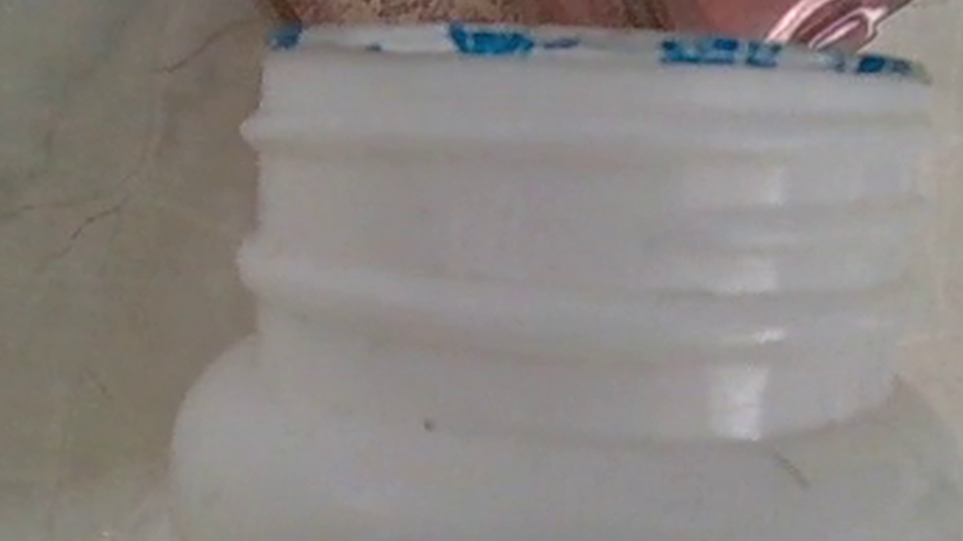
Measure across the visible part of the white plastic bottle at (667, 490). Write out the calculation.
True span ~ 4.1 cm
Edges: (177, 490), (956, 490)
Span in the image = 956 - 177 = 779 px
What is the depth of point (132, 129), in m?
0.101
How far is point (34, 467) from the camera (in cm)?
10.8
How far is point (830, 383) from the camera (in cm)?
5.5
